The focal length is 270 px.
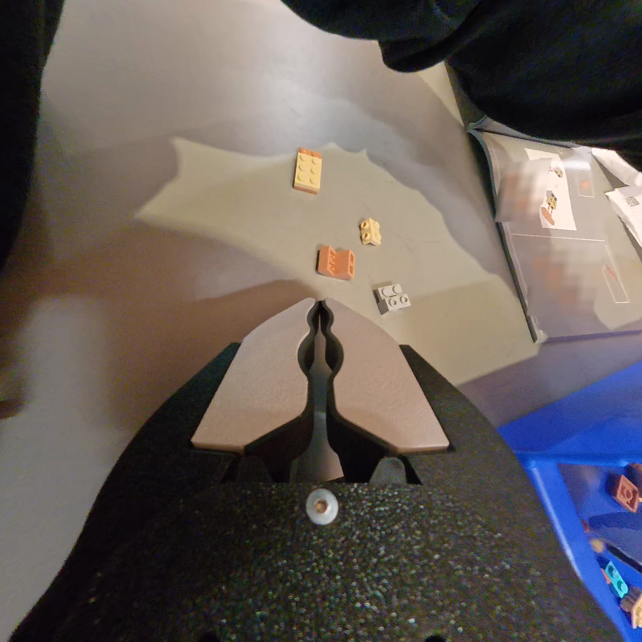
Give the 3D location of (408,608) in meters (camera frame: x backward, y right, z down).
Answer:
(-0.039, 0.013, 0.042)

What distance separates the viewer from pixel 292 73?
201 mm

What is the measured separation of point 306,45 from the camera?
0.212m

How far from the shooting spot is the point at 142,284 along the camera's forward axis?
13.5 centimetres

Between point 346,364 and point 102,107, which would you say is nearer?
point 346,364

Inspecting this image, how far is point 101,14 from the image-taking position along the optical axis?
16.9 centimetres

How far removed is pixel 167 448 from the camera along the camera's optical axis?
63mm

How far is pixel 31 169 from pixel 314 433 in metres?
0.191

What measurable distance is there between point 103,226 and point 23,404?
0.087 meters

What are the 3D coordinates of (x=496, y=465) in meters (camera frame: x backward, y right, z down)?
(-0.061, 0.040, 0.033)

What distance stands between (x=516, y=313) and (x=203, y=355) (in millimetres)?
213

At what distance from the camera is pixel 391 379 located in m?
0.082

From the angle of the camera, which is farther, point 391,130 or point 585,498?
point 391,130

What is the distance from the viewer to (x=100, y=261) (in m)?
0.132

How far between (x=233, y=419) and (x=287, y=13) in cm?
30.9

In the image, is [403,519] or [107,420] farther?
[107,420]

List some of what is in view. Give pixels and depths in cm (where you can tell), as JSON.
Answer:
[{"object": "grey brick", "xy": [393, 300], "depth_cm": 16.1}, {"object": "tan-topped brick", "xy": [307, 171], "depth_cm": 17.3}, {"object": "grey table", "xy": [139, 347], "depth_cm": 12.7}, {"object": "small tan brick", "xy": [370, 231], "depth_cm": 17.3}, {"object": "booklet", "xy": [562, 250]}, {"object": "orange bracket", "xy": [335, 263], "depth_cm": 16.4}]

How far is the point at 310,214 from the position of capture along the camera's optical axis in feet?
0.565
